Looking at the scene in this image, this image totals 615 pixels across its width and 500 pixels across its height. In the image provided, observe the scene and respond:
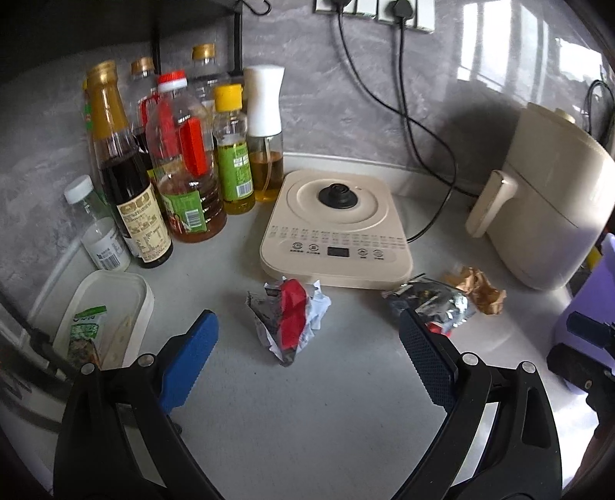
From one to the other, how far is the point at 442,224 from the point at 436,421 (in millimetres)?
303

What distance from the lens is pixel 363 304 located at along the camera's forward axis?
9.34 inches

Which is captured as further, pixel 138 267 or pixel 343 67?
pixel 343 67

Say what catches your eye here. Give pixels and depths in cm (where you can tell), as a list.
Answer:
- white tray (108, 315)
- grey counter (308, 415): 15.5 cm
- silver foil packet (431, 304): 18.8 cm

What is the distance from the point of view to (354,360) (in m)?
0.193

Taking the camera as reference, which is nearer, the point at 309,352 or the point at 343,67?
the point at 309,352

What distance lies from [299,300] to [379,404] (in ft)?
0.382

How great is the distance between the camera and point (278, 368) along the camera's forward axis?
0.186 m

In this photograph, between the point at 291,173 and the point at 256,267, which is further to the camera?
the point at 291,173

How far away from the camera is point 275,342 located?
0.553 ft

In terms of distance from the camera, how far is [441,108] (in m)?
0.295

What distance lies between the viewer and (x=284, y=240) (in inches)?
10.35

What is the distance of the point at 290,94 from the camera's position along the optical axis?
12.42 inches

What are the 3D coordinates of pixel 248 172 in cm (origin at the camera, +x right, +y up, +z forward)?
(-8.1, 10.6, 31.4)

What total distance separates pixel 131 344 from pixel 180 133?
0.723ft

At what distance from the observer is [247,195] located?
0.327 meters

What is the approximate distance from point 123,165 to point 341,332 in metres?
0.275

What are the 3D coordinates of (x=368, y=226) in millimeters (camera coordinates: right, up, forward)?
(77, 26, 288)
